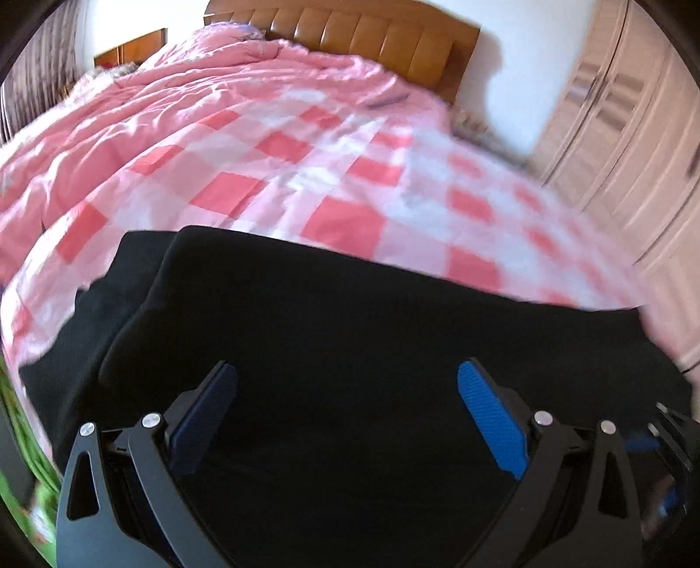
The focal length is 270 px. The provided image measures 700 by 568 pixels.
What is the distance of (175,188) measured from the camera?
0.197 m

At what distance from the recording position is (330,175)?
25.6 cm

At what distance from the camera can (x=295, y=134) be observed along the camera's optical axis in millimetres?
302

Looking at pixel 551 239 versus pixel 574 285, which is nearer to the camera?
pixel 574 285

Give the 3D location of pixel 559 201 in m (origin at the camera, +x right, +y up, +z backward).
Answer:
(0.402, 0.166, -0.383)

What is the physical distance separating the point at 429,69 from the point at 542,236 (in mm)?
1337

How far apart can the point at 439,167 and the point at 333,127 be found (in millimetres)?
162

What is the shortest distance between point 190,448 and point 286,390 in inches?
2.42

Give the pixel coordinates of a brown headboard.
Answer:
(372,42)

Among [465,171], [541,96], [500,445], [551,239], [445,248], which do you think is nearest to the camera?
[500,445]

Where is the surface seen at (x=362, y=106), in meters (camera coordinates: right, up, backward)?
(0.040, 0.549, -0.684)

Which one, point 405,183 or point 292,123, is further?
point 292,123

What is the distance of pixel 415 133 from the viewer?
37.2cm

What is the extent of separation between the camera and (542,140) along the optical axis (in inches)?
45.58

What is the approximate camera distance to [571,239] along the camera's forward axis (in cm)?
30.8

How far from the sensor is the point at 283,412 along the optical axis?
0.116 meters

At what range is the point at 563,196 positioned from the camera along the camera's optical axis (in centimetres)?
94.0

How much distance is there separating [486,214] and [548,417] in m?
0.262
